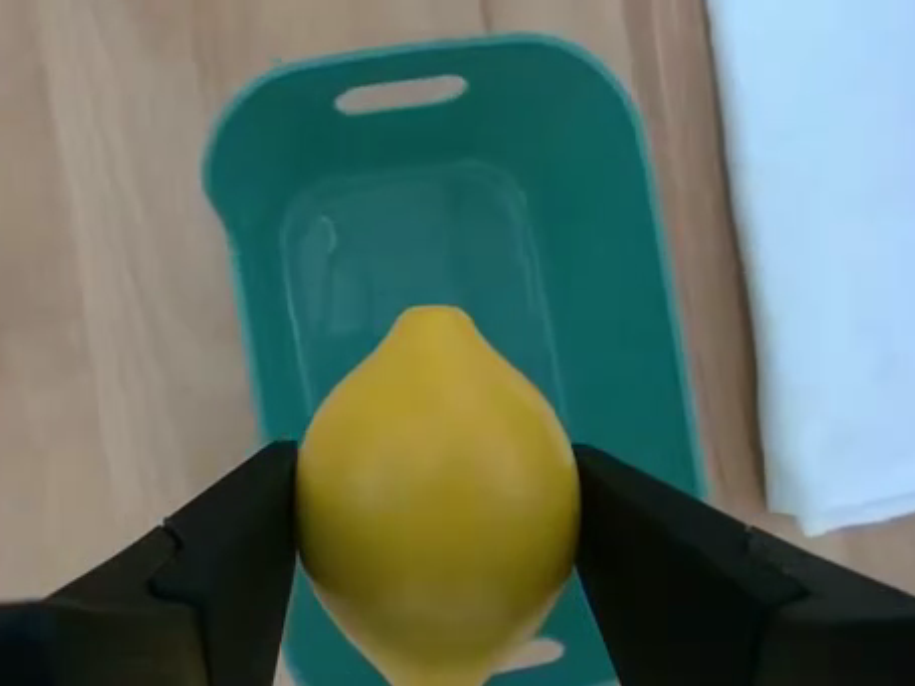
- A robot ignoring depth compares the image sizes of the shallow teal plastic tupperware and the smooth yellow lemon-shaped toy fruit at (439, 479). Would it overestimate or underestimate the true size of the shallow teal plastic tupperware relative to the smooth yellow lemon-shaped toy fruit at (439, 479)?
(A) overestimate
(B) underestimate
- B
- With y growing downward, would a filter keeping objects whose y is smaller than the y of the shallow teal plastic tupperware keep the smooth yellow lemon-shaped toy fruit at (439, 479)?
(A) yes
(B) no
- B
